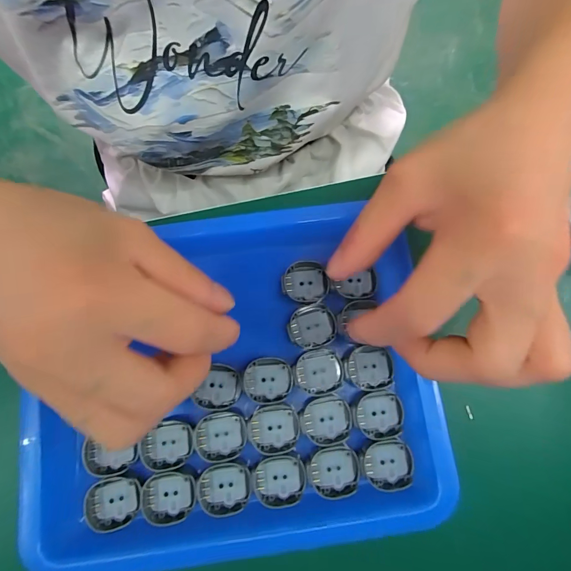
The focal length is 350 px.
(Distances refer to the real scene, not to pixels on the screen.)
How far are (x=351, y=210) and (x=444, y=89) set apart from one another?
1057 mm

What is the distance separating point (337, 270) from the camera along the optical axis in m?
0.18

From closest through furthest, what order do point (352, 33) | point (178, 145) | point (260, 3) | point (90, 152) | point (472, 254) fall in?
point (472, 254)
point (260, 3)
point (352, 33)
point (178, 145)
point (90, 152)

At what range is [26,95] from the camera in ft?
3.34

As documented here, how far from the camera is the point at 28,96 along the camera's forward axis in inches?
40.17

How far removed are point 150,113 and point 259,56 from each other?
8.4 centimetres

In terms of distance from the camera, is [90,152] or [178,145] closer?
[178,145]

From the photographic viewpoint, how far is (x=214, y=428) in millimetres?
200

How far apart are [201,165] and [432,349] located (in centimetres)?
23.8

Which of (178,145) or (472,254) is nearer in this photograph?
(472,254)

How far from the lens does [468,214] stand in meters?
0.13

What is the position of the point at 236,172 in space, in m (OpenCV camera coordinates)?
(-0.043, -0.099, 0.310)

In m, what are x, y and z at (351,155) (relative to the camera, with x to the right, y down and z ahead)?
(0.065, -0.127, 0.345)

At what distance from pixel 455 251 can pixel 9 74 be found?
1389mm

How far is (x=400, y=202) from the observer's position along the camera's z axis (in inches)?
6.01

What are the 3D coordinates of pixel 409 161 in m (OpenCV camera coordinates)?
(0.054, -0.054, 0.154)

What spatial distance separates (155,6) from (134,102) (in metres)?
0.06

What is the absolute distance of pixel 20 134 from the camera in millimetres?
1012

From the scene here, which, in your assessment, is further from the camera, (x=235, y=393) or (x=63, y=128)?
(x=63, y=128)

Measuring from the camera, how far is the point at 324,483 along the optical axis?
7.63 inches

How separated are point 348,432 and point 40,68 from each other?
11.40 inches

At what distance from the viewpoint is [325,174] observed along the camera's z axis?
358mm

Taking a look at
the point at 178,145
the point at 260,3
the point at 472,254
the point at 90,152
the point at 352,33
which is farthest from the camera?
the point at 90,152
